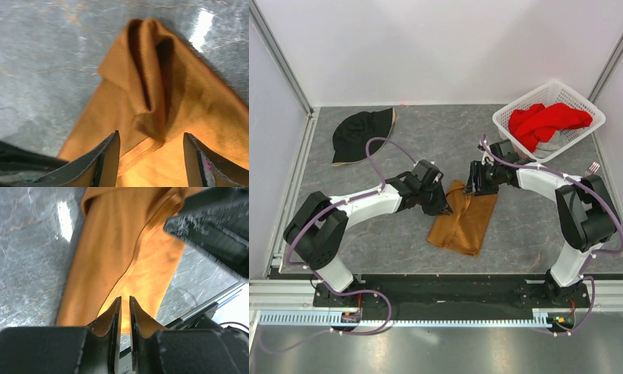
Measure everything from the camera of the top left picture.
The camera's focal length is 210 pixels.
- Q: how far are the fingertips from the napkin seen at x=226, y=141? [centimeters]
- 5.6 centimeters.
